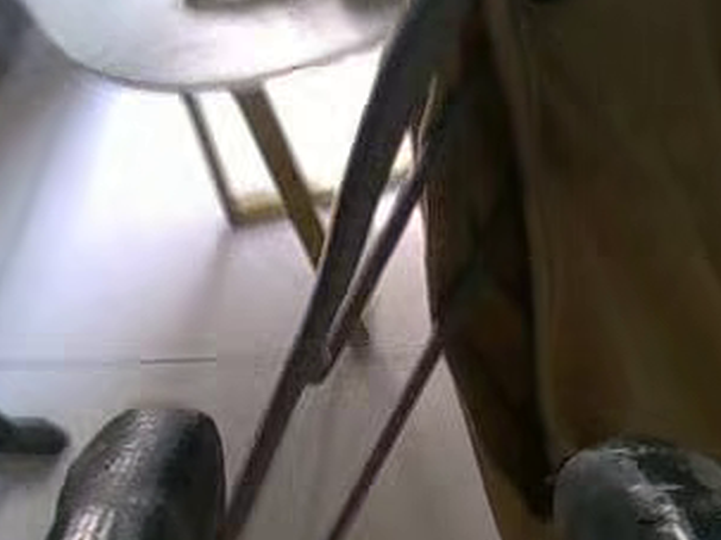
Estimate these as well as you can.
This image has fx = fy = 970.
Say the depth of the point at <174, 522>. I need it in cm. about 7.6 cm
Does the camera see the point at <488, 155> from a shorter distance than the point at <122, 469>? no
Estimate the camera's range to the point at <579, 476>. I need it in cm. about 9.6 cm
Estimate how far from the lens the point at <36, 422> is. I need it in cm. about 116.0 cm
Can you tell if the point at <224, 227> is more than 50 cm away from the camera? yes
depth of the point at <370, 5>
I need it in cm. about 73.1 cm
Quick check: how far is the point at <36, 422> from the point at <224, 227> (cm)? about 35.0 cm
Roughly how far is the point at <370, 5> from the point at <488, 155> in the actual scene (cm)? about 49.0 cm
